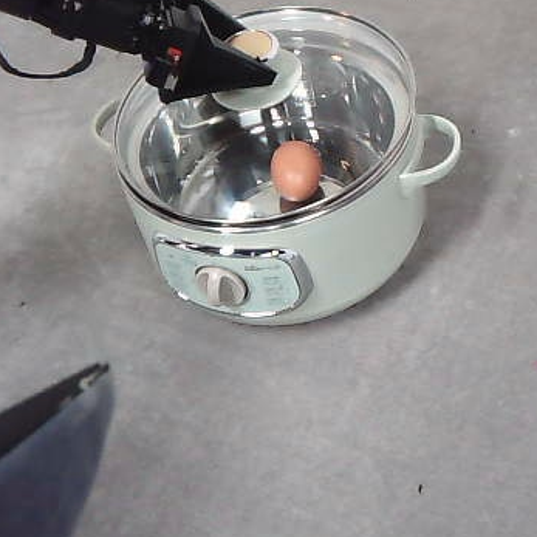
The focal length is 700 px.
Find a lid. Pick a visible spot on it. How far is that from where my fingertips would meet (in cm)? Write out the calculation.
Where the fingertips would meet: pixel (342, 381), depth ~ 13.4 cm
Lid: pixel (355, 70), depth ~ 58.5 cm
Ahead = object depth - fingertip depth = 58.5 - 13.4 = 45.1 cm
Right of the fingertips ~ 1.0 cm
Down from the fingertips ~ -17.4 cm
Distance = sqrt(ahead**2 + right**2 + down**2) = sqrt(45.1**2 + 1.0**2 + (-17.4)**2) = 48.4 cm
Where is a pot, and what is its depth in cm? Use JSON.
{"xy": [347, 266], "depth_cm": 52.2}
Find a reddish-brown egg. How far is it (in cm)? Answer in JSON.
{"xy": [296, 171], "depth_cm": 58.4}
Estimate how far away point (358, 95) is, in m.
0.593
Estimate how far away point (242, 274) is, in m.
0.498
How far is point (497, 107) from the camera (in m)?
0.721
